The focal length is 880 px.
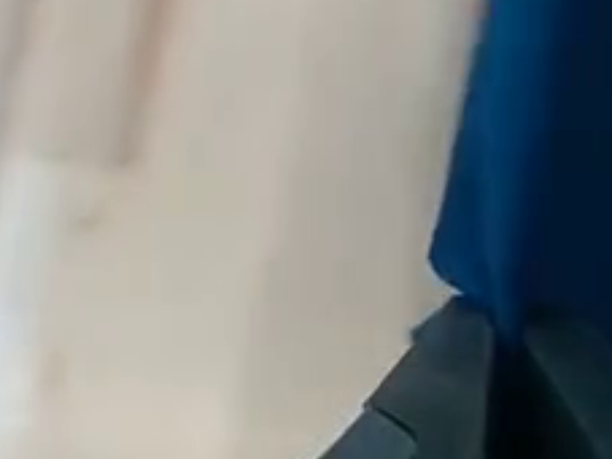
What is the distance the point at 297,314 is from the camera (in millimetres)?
256

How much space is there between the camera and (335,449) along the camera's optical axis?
6.8cm

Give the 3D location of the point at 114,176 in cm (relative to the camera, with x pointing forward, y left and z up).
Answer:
(27.7, 5.7, 1.6)

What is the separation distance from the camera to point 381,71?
0.852 feet

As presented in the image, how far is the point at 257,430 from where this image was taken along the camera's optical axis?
255mm

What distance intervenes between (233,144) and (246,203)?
0.02m

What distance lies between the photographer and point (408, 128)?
255mm

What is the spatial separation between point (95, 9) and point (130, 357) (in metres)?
0.11

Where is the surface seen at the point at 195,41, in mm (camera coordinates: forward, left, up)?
(276, 33, 58)

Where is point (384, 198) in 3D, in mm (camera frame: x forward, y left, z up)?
(254, -23, 9)

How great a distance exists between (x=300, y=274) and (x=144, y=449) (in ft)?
0.22

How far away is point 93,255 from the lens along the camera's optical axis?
0.902 ft

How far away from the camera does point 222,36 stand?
0.27 m

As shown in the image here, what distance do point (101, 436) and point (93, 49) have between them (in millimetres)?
118

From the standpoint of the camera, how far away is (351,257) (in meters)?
0.26

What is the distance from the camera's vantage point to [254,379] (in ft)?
0.84

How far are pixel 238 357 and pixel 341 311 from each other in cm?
3.3
